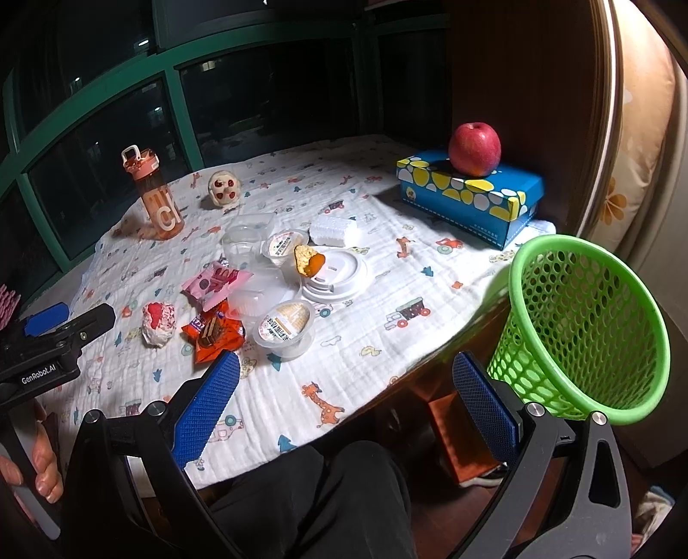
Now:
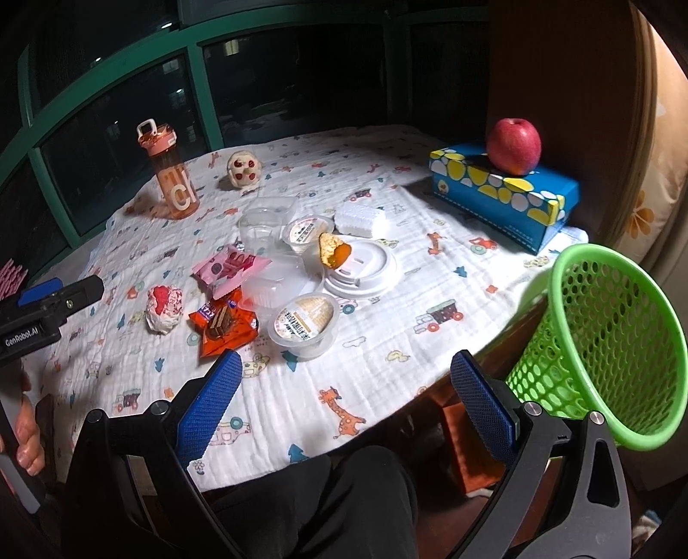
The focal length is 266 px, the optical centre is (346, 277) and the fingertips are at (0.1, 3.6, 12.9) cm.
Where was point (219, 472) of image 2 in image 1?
[218, 466]
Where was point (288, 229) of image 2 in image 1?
[268, 244]
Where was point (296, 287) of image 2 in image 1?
[277, 296]
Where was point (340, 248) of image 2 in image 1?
[314, 258]
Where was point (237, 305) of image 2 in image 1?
[224, 315]
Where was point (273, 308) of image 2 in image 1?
[257, 316]
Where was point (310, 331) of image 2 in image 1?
[290, 333]
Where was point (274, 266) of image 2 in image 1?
[256, 278]
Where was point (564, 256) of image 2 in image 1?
[526, 249]
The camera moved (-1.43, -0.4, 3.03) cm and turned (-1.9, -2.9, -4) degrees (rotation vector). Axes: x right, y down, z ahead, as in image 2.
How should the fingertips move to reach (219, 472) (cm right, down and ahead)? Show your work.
Match in image 1: (218, 466)
Lens distortion: too large to triangulate
Depth ≈ 16.3 cm
Right of the camera ≈ -10.9 cm
Down from the camera ≈ 16.8 cm
Offset = (right, down, depth) - fingertips = (-10.9, 16.8, 16.3) - (0.1, 3.6, 12.9) = (-11.0, 13.2, 3.4) cm
Is that point where the fingertips would close? no
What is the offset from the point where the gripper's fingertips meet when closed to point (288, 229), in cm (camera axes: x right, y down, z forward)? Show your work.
Match in image 1: (268, 244)
Lens distortion: small
Without the rotation = (268, 244) rotated by (1.9, 2.9, 4) degrees = (285, 231)
Parallax in x = 285 - 288 = -3 px, too small to triangulate
Depth ≈ 35.3 cm
Right of the camera ≈ -7.9 cm
Down from the camera ≈ -6.6 cm
Offset = (right, down, depth) - fingertips = (-7.9, -6.6, 35.3) - (0.1, 3.6, 12.9) = (-8.0, -10.2, 22.4) cm
Is that point where the fingertips would close? no
